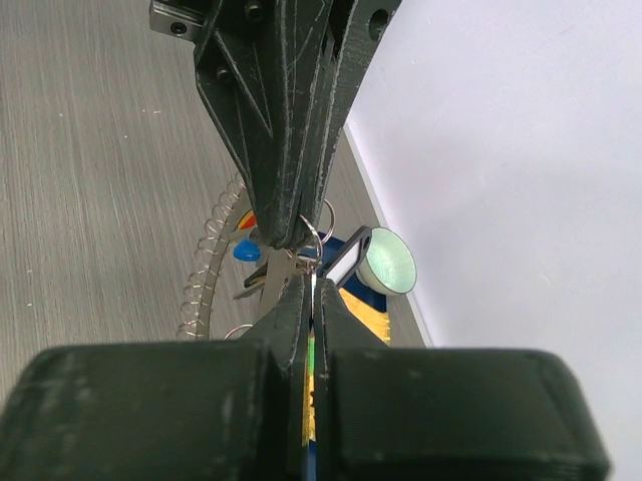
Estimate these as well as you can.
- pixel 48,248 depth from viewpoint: 40.5 centimeters
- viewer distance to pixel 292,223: 13.9 centimeters
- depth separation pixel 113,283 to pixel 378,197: 34.3 centimeters
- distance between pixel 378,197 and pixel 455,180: 16.5 centimeters
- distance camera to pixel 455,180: 64.8 centimeters
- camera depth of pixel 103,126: 49.8 centimeters
